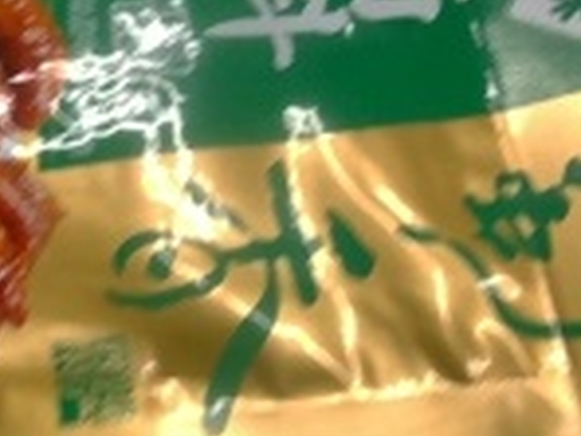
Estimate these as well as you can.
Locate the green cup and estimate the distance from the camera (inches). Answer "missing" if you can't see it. missing
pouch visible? yes
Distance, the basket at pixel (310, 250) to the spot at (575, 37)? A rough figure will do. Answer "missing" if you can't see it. missing
